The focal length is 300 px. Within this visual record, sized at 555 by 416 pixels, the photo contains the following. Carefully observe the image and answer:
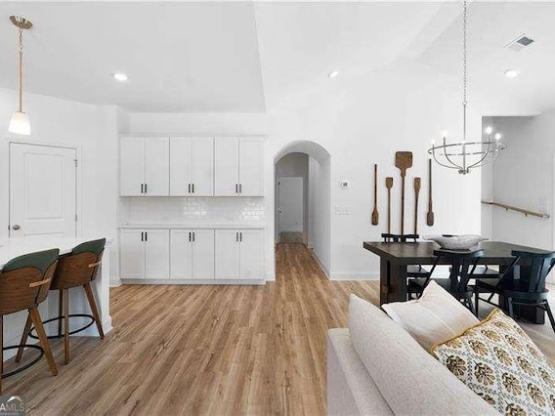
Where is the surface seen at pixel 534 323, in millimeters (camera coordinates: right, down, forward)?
(2668, 1201, 3140)

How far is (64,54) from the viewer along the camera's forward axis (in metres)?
2.93

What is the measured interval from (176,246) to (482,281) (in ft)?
12.8

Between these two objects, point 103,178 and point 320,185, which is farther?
point 320,185

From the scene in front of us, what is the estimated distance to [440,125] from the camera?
498cm

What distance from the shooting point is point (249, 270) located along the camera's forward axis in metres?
4.58

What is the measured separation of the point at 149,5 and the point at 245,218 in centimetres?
324

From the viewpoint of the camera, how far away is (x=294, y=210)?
10.2 metres

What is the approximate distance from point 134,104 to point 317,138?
9.26 feet

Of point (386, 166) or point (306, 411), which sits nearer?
point (306, 411)

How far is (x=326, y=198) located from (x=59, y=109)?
4.21 meters

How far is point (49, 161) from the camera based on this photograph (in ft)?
13.4

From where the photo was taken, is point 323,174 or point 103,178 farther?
point 323,174

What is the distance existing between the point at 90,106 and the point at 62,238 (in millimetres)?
2440

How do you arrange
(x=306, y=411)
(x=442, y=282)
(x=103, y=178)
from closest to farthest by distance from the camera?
(x=306, y=411) → (x=442, y=282) → (x=103, y=178)

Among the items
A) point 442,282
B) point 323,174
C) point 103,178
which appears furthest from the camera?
point 323,174

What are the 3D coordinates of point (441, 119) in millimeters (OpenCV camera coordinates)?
(2684, -1448, 4969)

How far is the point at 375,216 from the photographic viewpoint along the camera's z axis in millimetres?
4890

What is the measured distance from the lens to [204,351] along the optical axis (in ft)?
8.30

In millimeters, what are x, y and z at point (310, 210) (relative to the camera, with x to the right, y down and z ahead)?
(917, 71, 8468)

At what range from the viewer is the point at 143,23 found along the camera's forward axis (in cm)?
246

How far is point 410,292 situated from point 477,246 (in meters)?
0.87

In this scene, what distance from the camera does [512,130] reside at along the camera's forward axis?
5.46 m
